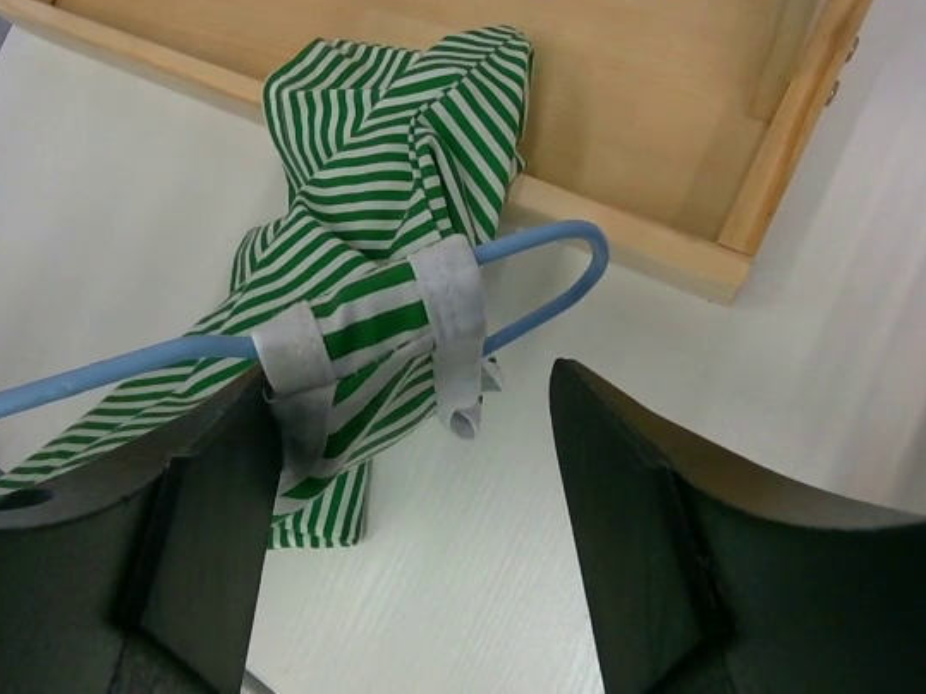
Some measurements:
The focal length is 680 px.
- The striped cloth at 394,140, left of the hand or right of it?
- Left.
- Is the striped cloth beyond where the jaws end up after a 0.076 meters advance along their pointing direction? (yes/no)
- Yes.
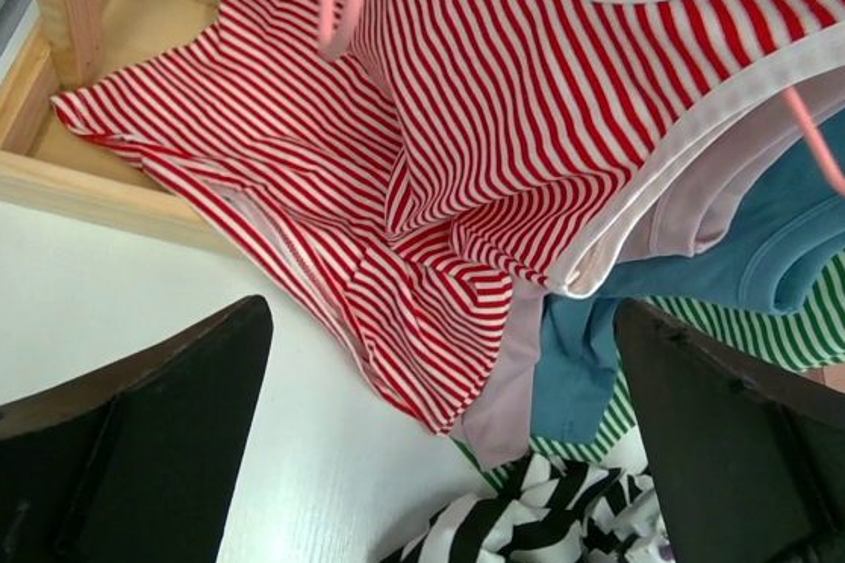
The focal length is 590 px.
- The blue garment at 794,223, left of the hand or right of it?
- Right.
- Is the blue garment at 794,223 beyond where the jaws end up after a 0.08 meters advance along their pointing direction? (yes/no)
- Yes.
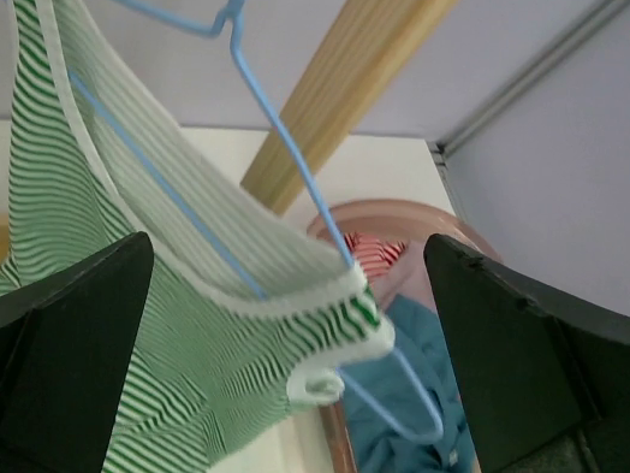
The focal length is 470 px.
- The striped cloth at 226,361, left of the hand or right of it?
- Left.
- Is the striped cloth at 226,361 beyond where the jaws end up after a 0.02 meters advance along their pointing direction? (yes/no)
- Yes.
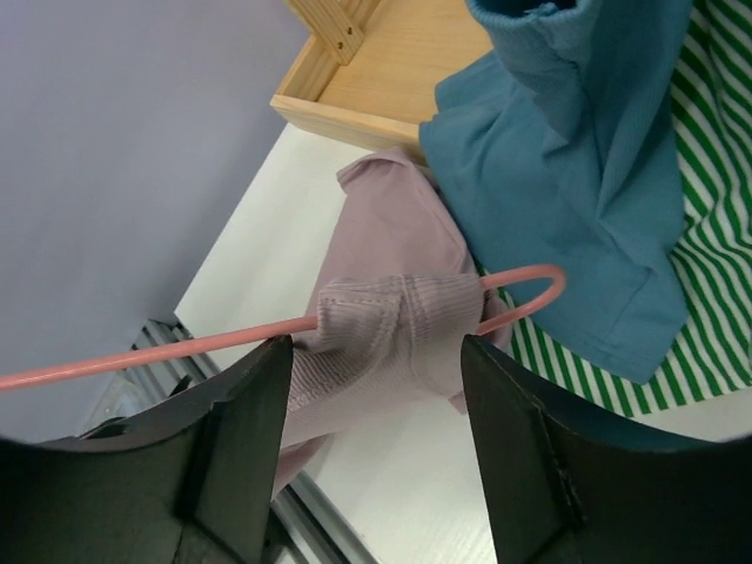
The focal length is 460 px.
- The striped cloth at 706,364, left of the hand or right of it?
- Right.
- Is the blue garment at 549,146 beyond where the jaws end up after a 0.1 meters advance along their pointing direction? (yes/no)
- Yes.
